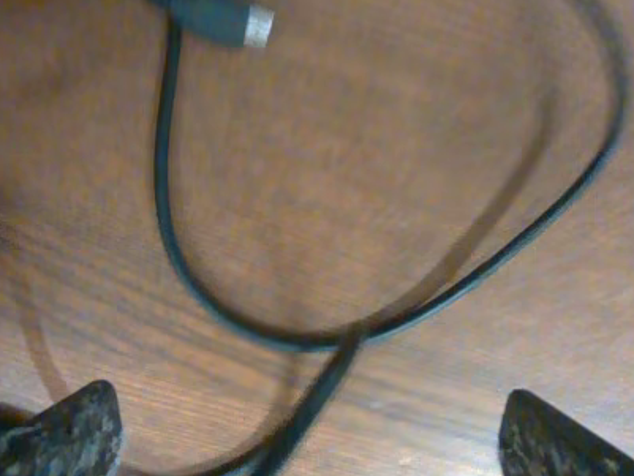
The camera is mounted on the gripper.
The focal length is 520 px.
How much distance separates the camera from pixel (397, 323)? A rough figure will do. Answer: 0.23 metres
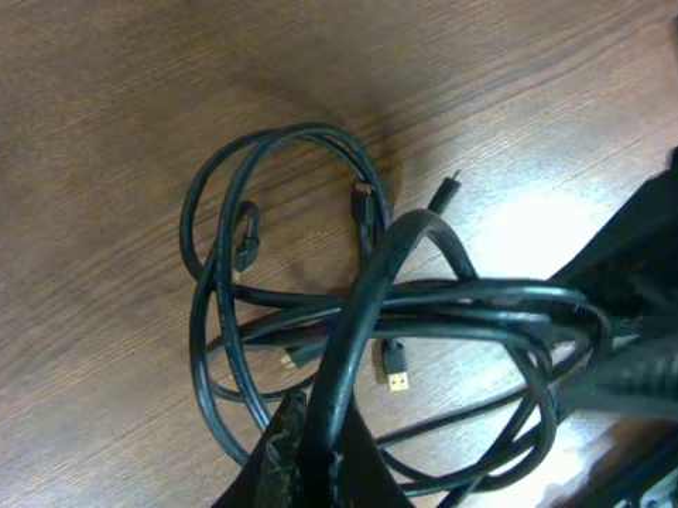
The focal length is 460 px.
How much distance separates the camera from pixel (267, 251)? A rough figure will do. Answer: 0.28 metres
